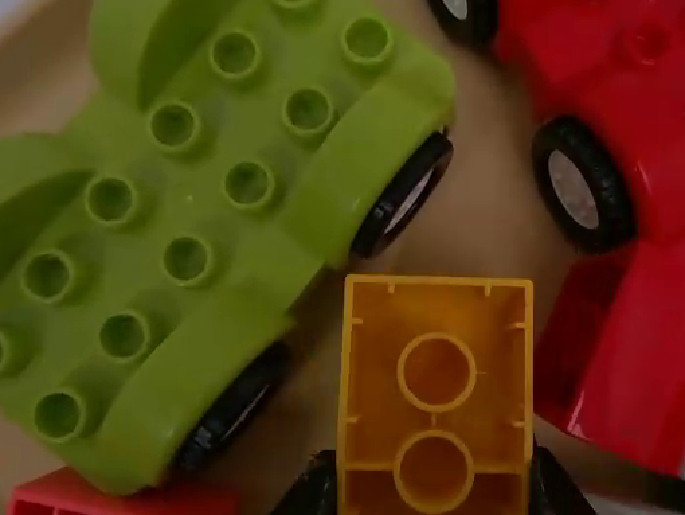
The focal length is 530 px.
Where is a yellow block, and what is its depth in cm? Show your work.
Position in the image: (435, 330)
Endpoints: (337, 442), (532, 442)
Apparent span = 532 - 337 = 195 px
True span: about 3.2 cm
Distance = focal length * true span / apparent span = 530 * 3.2 / 195 = 8.7 cm
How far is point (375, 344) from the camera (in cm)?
9.1
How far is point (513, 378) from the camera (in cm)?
9.0
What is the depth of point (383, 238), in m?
0.100
